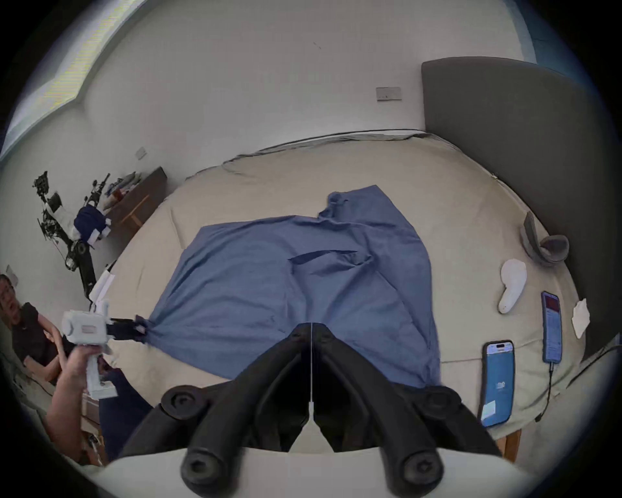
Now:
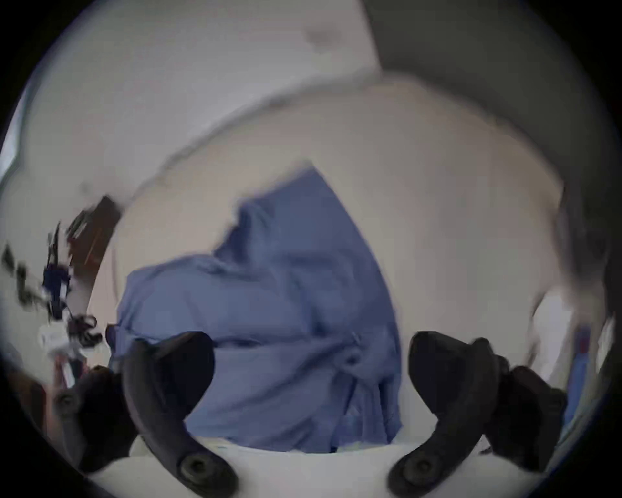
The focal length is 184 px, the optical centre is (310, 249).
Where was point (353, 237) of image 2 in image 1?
[402, 220]
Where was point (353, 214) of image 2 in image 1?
[402, 211]
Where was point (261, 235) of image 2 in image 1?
[350, 214]
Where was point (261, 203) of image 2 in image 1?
[347, 199]
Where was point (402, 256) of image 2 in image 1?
[426, 231]
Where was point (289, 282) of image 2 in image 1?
[370, 235]
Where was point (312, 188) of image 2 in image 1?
[379, 196]
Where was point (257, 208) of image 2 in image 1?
[345, 201]
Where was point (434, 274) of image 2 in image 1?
[441, 239]
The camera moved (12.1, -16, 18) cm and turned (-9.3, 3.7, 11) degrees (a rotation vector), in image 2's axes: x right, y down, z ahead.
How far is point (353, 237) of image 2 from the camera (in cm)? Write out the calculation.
Match in image 1: (402, 220)
Lens distortion: too large to triangulate
Estimated depth ≈ 22.5 cm
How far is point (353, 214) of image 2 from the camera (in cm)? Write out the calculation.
Match in image 1: (402, 211)
Lens distortion: too large to triangulate
Estimated depth ≈ 24.0 cm
